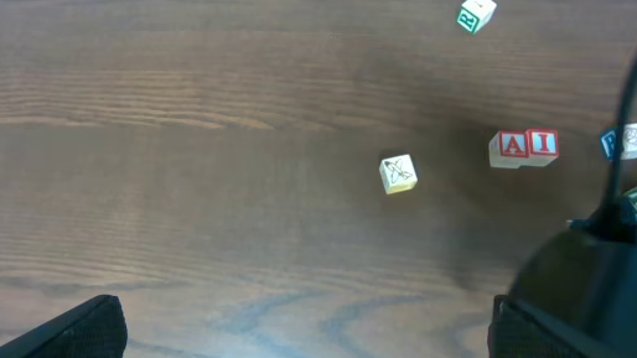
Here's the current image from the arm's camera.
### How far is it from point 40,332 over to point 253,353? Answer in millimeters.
Approx. 357 mm.

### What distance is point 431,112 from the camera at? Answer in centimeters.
Approx. 47.4 cm.

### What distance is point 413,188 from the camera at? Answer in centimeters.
Approx. 44.5 cm.

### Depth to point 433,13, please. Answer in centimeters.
Approx. 52.1 cm.

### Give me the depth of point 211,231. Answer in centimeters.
Approx. 43.9 cm.

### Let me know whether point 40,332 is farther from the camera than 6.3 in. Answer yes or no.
No.

